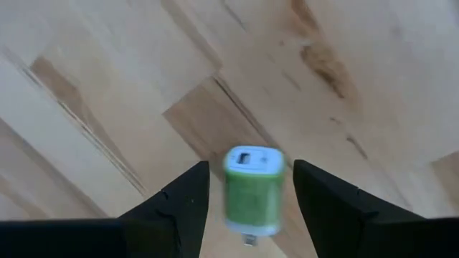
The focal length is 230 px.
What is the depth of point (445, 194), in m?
0.119
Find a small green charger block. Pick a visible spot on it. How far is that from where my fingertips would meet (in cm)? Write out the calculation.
Where the fingertips would meet: at (256, 167), depth ≈ 10.9 cm
Small green charger block: at (254, 163), depth ≈ 10.4 cm
Ahead = object depth − fingertip depth = 10.4 − 10.9 = -0.5 cm
Right of the fingertips ≈ -0.1 cm
Down from the fingertips ≈ -0.3 cm
Total distance = √(ahead² + right² + down²) = √((-0.5)² + (-0.1)² + (-0.3)²) = 0.6 cm
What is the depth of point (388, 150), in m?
0.115
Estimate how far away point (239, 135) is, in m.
0.124
